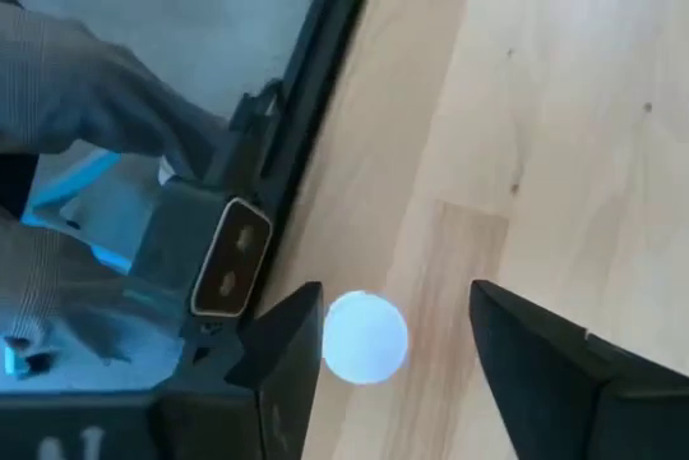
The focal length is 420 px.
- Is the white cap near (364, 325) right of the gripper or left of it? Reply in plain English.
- Compared with the jaws, the white cap near (364, 325) is off to the left.
